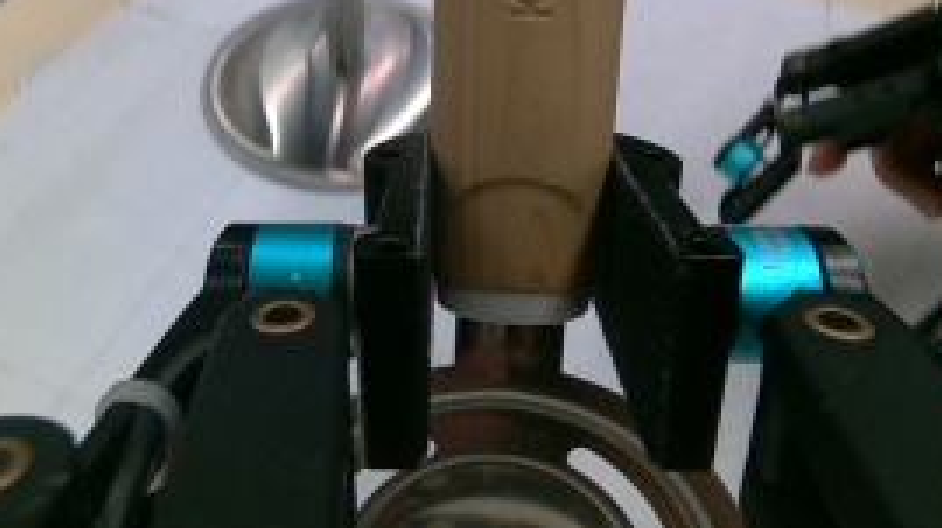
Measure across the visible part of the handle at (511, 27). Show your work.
Actual size ≈ 1.9 cm
Edge pixels: (435, 25), (620, 32)
Apparent size = √((620 - 435)² + (32 - 25)²) = 185 px
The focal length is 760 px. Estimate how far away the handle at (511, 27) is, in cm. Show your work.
Distance from the camera = focal length × actual size / apparent size = 760 × 1.9 / 185 = 7.8 cm
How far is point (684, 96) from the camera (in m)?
0.414
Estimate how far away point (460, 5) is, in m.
0.077
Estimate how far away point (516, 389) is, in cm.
8.3
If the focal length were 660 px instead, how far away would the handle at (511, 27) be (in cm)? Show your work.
Distance from the camera = focal length × actual size / apparent size = 660 × 1.9 / 185 = 6.8 cm
